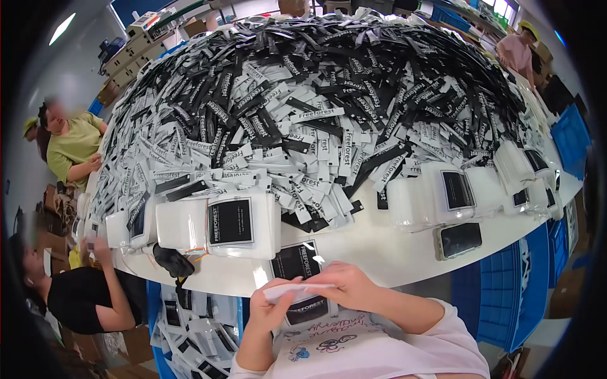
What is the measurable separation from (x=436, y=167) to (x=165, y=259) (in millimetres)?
634

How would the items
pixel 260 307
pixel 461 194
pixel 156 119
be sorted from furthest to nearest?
1. pixel 156 119
2. pixel 461 194
3. pixel 260 307

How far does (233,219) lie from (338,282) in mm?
211

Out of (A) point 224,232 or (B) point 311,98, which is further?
(B) point 311,98

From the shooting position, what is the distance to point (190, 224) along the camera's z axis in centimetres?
34.0

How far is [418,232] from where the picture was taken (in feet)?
1.233

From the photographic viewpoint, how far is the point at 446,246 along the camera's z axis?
0.347 metres

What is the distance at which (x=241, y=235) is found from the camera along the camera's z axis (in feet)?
1.072

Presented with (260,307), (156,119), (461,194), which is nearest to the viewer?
(260,307)

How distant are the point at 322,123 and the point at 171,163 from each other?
38.8 cm

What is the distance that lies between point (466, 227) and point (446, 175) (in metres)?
0.167

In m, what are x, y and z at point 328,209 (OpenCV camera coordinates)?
(0.052, 0.040, 0.397)

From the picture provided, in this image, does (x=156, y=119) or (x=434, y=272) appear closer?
(x=434, y=272)

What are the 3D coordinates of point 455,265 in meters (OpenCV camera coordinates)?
(0.358, 0.179, 0.326)

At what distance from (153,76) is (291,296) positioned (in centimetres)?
91.1

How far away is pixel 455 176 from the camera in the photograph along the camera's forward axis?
33.1 cm

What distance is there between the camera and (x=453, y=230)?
0.354 meters

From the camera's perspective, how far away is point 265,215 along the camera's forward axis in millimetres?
345

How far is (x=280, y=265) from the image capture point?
0.391m

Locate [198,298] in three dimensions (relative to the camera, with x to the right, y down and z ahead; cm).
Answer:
(-32.9, 34.3, 47.7)

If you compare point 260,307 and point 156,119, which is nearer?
point 260,307

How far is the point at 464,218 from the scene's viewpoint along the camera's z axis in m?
0.313

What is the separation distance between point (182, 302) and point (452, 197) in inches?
31.67
